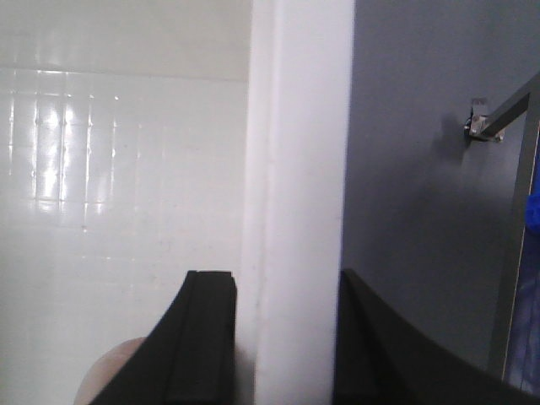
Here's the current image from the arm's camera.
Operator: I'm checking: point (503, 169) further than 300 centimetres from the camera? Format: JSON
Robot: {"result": false}
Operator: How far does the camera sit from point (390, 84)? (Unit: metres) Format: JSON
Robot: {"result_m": 1.186}
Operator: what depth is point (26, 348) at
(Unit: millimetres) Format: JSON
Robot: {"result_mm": 302}
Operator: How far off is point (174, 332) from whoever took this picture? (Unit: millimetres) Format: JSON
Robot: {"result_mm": 88}
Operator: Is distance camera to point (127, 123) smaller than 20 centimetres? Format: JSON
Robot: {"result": false}
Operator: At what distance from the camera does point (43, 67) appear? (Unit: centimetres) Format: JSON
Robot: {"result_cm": 28.6}
